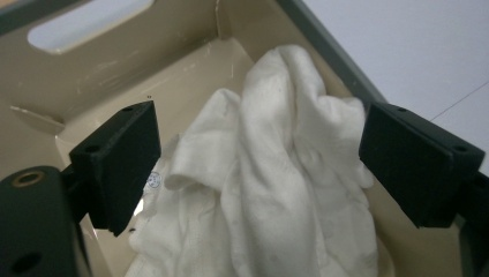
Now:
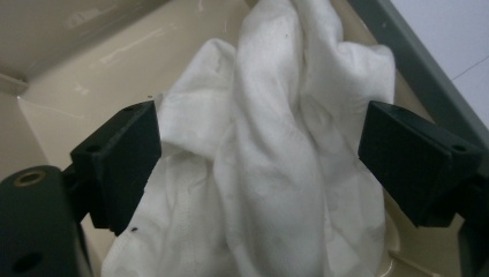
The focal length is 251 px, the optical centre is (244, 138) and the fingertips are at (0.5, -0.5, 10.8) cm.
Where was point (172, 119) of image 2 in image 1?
[187, 156]
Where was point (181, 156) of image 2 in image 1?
[193, 188]
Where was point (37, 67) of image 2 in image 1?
[73, 111]
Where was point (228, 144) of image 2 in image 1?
[234, 177]
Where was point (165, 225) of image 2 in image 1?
[177, 251]
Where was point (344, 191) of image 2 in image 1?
[338, 219]
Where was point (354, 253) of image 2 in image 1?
out of view
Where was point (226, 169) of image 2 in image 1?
[232, 198]
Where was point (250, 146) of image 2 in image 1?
[251, 178]
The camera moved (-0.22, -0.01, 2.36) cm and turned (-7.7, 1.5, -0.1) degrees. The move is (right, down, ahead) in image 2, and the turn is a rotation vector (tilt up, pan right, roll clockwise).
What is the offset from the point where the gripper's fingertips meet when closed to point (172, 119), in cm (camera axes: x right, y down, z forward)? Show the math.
Same point in image 1: (187, 156)
Lens distortion: small
With the camera's turn undone = (187, 156) rotated by (7.7, -1.5, 0.1) degrees = (180, 122)
Shift in x = 180 - 172 = 8 px, too small to triangulate
Depth by eye ~ 13.0 cm
Right of the camera = (x - centre x) * depth / focal length = (172 - 244) * 13.0 / 251 = -3.7 cm
Down from the camera = (y - centre y) * depth / focal length = (119 - 138) * 13.0 / 251 = -1.0 cm
Offset = (right, down, depth) - fingertips = (-3.7, -1.0, 13.0) - (0.5, -0.5, 10.8) = (-4.2, -0.5, 2.2) cm
Would the fingertips close on that exact spot? no
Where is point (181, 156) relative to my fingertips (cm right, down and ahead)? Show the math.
Same point in image 1: (193, 188)
Lens distortion: small
With the camera's turn undone = (193, 188) rotated by (7.7, -1.5, 0.1) degrees = (187, 154)
Shift in x = 187 - 181 = 6 px, too small to triangulate
Depth by eye ~ 14.9 cm
Right of the camera = (x - centre x) * depth / focal length = (181 - 244) * 14.9 / 251 = -3.7 cm
Down from the camera = (y - centre y) * depth / focal length = (156 - 138) * 14.9 / 251 = 1.1 cm
Offset = (right, down, depth) - fingertips = (-3.7, 1.1, 14.9) - (0.5, -0.5, 10.8) = (-4.2, 1.6, 4.1) cm
Would the fingertips close on that exact spot? no
